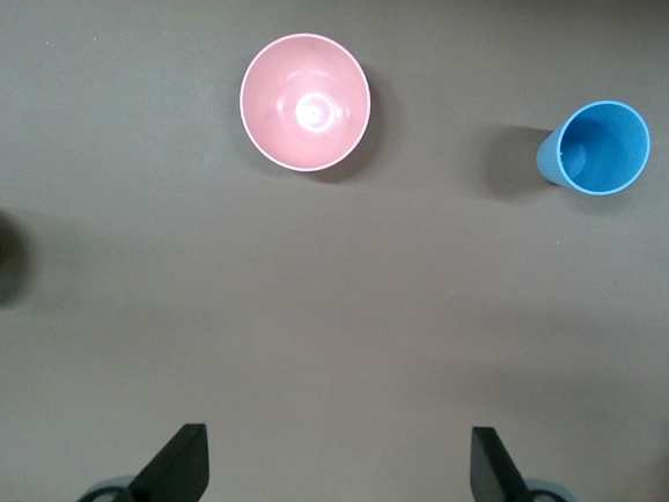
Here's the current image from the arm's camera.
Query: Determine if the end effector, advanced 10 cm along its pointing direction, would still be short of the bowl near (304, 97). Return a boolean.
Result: True
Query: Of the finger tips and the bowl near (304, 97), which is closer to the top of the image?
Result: The bowl near (304, 97) is nearer the top of the image than the finger tips.
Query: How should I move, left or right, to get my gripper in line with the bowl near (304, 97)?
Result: Confirmed: left.
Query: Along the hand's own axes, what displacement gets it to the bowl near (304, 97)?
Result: It's 6.2 cm to the left, 21.6 cm up and 36.3 cm forward in the gripper's frame.
